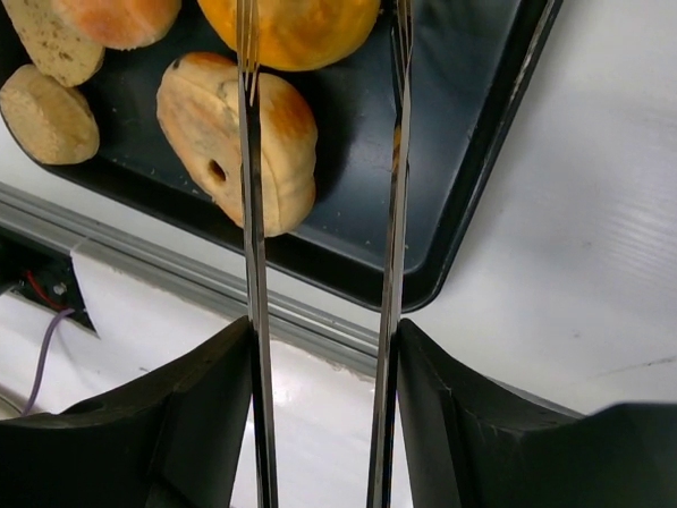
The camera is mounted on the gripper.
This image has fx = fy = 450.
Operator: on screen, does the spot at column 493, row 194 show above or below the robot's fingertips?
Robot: Above.
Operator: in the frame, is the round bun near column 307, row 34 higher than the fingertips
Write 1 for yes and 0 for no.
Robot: 1.
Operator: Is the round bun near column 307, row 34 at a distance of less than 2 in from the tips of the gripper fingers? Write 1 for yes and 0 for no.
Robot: 0
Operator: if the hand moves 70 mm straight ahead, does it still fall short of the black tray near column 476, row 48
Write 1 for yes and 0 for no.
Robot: 1
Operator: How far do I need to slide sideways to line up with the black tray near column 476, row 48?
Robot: Right 6.6 cm.
